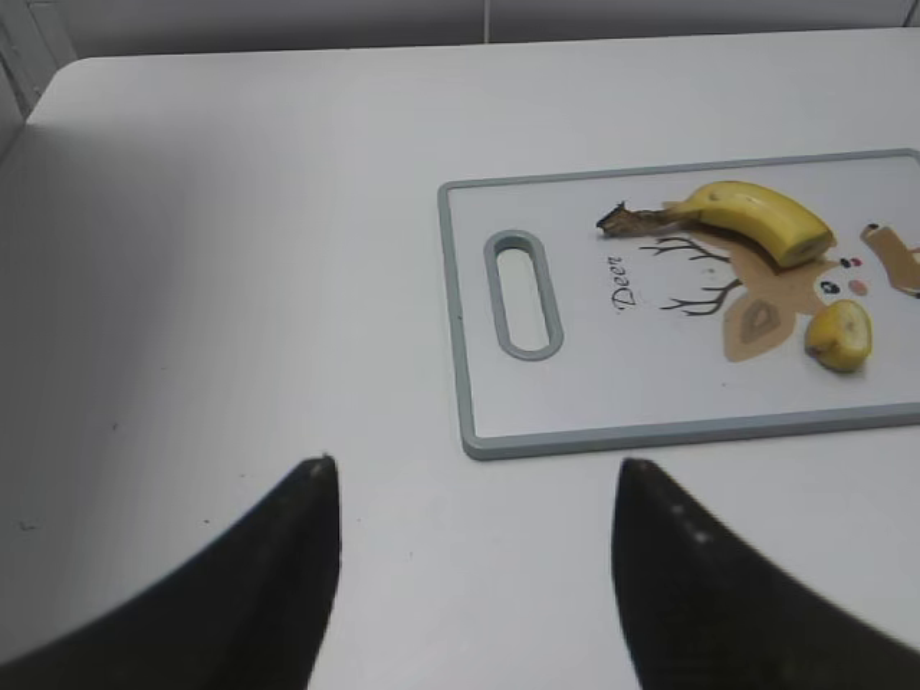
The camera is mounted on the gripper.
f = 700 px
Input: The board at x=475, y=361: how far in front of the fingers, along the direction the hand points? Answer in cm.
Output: 27.9 cm.
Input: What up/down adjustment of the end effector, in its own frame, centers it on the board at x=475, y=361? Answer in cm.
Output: Down by 9.4 cm.
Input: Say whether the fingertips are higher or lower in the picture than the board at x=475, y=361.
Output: Lower.
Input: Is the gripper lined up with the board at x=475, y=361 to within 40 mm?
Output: no
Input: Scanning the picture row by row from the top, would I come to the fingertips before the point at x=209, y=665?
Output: Yes.
